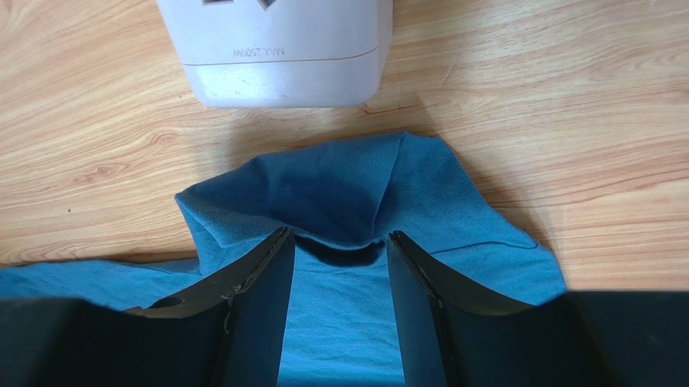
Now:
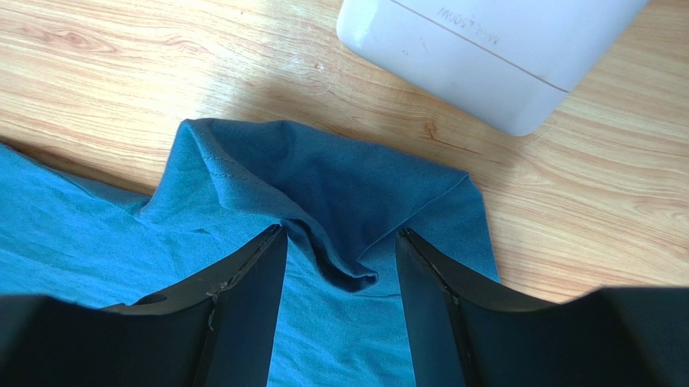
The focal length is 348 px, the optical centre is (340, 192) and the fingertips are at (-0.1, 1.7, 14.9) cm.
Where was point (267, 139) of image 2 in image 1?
[244, 179]
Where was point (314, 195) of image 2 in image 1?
[300, 206]
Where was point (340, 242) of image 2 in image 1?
[346, 234]
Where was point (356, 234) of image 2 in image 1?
[358, 222]
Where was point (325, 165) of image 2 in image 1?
[293, 178]
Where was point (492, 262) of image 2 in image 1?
[479, 195]
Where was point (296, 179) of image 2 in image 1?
[280, 199]
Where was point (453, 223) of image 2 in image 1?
[431, 175]
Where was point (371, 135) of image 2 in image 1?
[322, 136]
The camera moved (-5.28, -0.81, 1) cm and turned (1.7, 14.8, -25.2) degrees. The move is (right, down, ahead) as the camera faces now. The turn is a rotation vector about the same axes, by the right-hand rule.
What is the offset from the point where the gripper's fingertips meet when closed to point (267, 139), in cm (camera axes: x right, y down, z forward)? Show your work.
Match in image 1: (244, 179)
Lens distortion: small
Without the rotation = (244, 179) rotated by (-1.7, -14.8, 25.2) degrees = (156, 123)
Shift in x = 156 − 267 = -111 px
Pixels from centre = 156 − 340 = -184 px
Depth = (focal length × move right − pixels from centre × move ahead) / shift = (348 × (-5.28) − (-184) × 1) / (-111) = (-1837.44 − (-184)) / (-111) = -1653.44 / (-111) = 14.9 cm
Right of the camera = (x − centre x) × depth / focal length = (267 − 340) × 14.9 / 348 = -3.1 cm
Down from the camera = (y − centre y) × depth / focal length = (139 − 192) × 14.9 / 348 = -2.3 cm
From the fingertips = (right, down, depth) − fingertips = (-3.1, -2.3, 14.9) − (-0.1, 1.7, 14.9) = (-3.0, -4.0, 0.0) cm
Is that point where the fingertips would close? no
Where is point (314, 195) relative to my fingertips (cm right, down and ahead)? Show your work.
Match in image 1: (300, 206)
Lens distortion: small
Without the rotation = (300, 206) rotated by (-1.7, -14.8, 25.2) degrees = (202, 177)
Shift in x = 202 − 314 = -112 px
Pixels from centre = 202 − 340 = -138 px
Depth = (focal length × move right − pixels from centre × move ahead) / shift = (348 × (-5.28) − (-138) × 1) / (-112) = (-1837.44 − (-138)) / (-112) = -1699.44 / (-112) = 15.2 cm
Right of the camera = (x − centre x) × depth / focal length = (314 − 340) × 15.2 / 348 = -1.1 cm
Down from the camera = (y − centre y) × depth / focal length = (195 − 192) × 15.2 / 348 = 0.1 cm
From the fingertips = (right, down, depth) − fingertips = (-1.1, 0.1, 15.2) − (-0.1, 1.7, 14.9) = (-1.0, -1.6, 0.3) cm
Is that point where the fingertips would close? maybe
